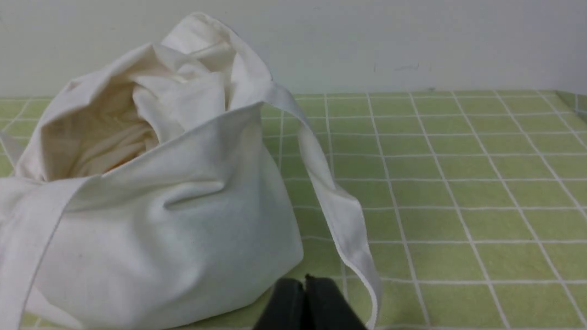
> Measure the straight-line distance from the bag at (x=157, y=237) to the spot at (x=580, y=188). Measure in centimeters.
33.9 centimeters
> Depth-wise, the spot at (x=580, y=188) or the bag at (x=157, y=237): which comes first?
the bag at (x=157, y=237)
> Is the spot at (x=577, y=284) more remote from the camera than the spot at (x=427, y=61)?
no
